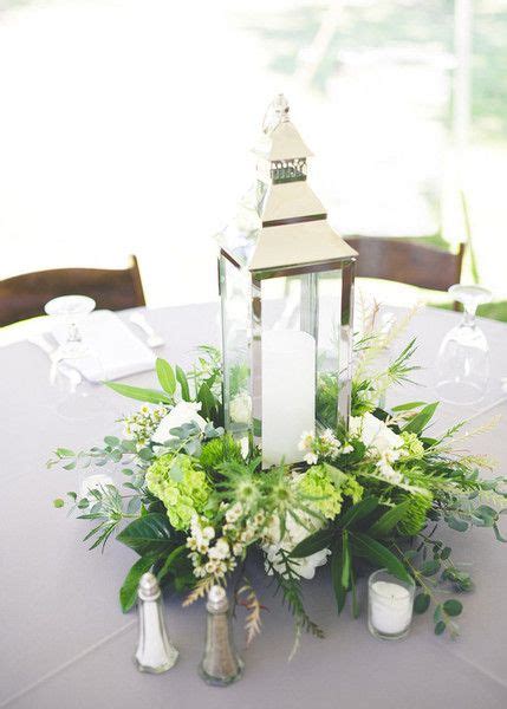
the upside-down wine glass at <73, 359> distance from viewpoint (meters): 1.8
the glass votive holder at <389, 605> distance from viewpoint (meters): 1.4
the silver lantern at <285, 304> distance from viewpoint (meters): 1.6
